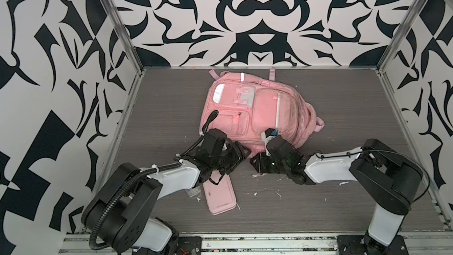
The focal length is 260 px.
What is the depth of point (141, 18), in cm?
107.4
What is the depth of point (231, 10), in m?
1.062
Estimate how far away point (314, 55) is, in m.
1.240
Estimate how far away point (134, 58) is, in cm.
120.2
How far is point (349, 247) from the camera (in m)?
0.755
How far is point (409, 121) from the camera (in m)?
1.099
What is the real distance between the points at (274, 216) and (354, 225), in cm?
25.2
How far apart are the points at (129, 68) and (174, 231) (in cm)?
85.1
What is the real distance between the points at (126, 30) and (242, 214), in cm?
89.2
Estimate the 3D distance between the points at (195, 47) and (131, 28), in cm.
28.5
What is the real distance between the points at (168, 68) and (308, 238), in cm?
95.0
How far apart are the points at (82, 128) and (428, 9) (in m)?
1.354
